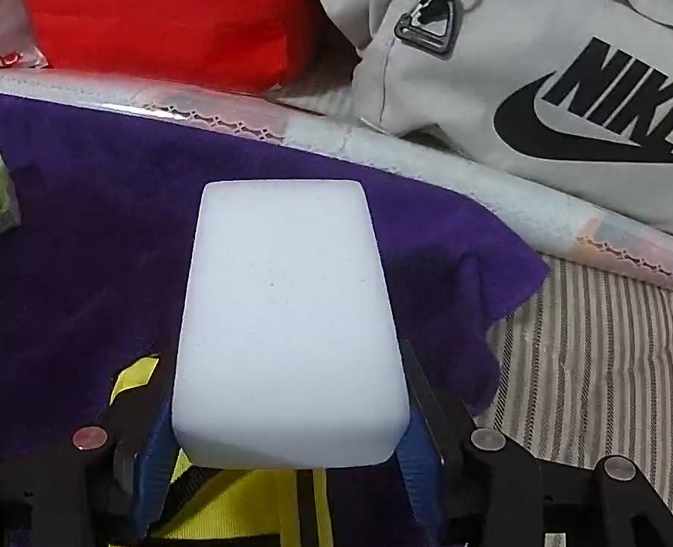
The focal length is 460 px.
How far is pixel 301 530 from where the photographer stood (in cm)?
11.5

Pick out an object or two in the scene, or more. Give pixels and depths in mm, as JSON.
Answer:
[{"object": "bed", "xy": [640, 398], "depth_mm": 200}]

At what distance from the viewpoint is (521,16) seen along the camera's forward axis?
0.615ft

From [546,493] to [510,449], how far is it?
0.012m

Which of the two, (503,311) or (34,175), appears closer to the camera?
(503,311)

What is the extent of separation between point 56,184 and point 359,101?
0.186m

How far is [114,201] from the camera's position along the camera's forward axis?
0.738 feet

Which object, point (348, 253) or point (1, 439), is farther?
point (1, 439)

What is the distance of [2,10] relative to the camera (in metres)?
0.262

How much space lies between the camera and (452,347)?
171 mm

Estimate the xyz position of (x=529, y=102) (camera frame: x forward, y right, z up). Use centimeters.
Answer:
(20.9, 10.0, 8.4)

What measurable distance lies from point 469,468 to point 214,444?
0.166 ft

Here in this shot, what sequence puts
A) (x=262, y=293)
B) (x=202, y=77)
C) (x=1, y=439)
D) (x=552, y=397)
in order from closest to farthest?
(x=262, y=293), (x=1, y=439), (x=552, y=397), (x=202, y=77)

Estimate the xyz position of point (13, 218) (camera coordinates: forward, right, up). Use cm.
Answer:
(20.3, -17.3, 2.6)

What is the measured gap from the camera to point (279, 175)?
21.8 centimetres

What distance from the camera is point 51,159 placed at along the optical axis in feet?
0.746

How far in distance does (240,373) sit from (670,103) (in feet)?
0.789

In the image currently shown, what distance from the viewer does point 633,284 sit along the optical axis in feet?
0.793
